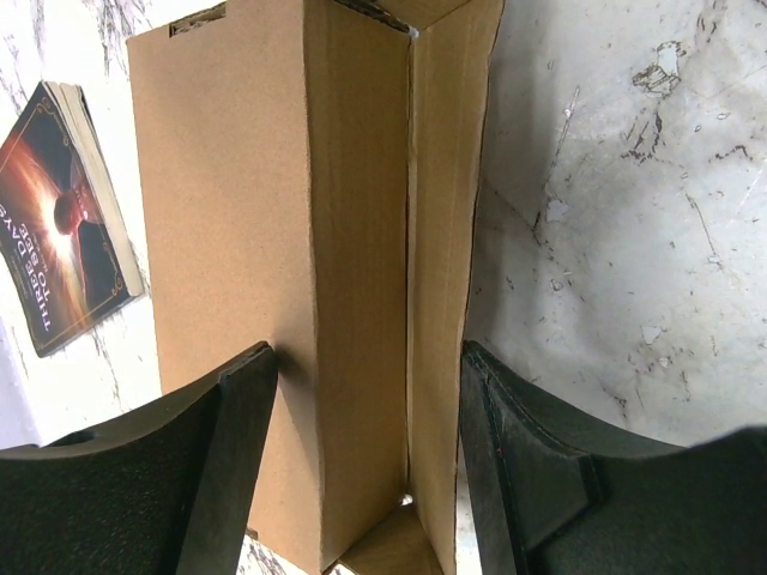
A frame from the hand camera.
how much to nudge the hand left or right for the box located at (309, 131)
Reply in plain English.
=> 0.5 inches to the left, roughly.
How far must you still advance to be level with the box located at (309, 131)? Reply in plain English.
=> 1.3 inches or so.
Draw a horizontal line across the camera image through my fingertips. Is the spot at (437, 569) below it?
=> Yes.
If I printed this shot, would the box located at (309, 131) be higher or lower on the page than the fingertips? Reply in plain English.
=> In the shot, the box located at (309, 131) appears higher than the fingertips.
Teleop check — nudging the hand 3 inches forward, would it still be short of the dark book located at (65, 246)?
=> yes
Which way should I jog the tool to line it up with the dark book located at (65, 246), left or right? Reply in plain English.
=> Left for the dark book located at (65, 246).
